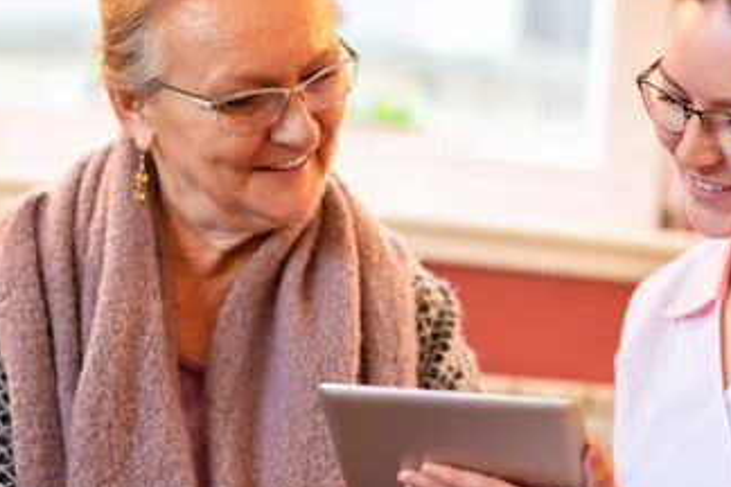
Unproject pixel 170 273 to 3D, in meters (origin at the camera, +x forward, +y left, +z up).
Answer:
(1.93, 0.22, -0.03)

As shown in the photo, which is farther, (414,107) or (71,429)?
(414,107)

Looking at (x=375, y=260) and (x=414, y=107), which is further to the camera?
(x=414, y=107)

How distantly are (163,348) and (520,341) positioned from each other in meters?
1.08

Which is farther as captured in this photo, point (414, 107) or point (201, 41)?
point (414, 107)

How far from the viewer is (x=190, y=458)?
182cm

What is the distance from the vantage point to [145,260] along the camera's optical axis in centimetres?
188

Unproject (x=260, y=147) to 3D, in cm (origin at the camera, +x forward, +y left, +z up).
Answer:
(185, 11, 10)

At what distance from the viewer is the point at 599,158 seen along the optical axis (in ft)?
9.95

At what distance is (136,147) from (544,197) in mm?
1224

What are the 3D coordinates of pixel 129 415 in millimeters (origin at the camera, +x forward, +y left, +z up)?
(1821, 251, -184)

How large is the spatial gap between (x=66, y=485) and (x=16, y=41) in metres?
1.39

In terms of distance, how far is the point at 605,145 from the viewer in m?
3.02

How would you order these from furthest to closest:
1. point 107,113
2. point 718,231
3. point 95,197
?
point 107,113
point 95,197
point 718,231

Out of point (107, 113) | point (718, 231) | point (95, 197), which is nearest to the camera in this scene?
point (718, 231)

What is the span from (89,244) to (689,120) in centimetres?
70

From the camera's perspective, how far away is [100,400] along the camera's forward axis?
1.80 metres

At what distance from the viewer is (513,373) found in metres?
2.83

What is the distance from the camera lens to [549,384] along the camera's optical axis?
2746 millimetres

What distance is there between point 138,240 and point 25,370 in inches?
7.5

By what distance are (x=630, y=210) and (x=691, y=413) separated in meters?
1.31

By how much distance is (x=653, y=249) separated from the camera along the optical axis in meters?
2.80

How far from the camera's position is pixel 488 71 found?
3.08 metres
